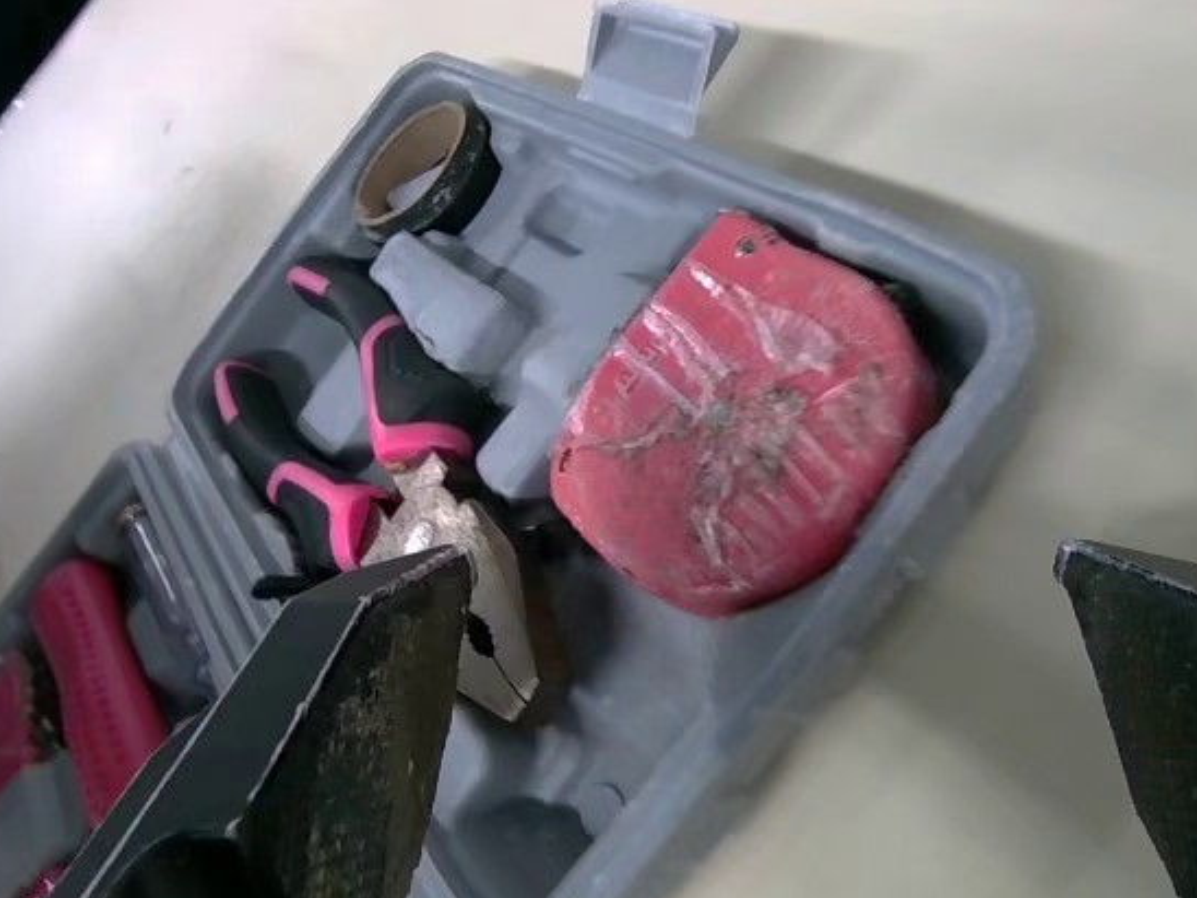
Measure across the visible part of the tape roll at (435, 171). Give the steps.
True size ≈ 4.0 cm
Edges: (370, 237), (486, 121)
Apparent size = √((486 - 370)² + (237 - 121)²) = 164 px
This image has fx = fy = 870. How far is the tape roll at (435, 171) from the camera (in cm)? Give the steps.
Depth = focal length · true size / apparent size = 870 · 4.0 / 164 = 21.2 cm
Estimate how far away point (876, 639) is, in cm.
12.6
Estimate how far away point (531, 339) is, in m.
0.176
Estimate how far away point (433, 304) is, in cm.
18.9
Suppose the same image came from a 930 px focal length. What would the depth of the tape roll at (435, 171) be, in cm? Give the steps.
Depth = focal length · true size / apparent size = 930 · 4.0 / 164 = 22.7 cm
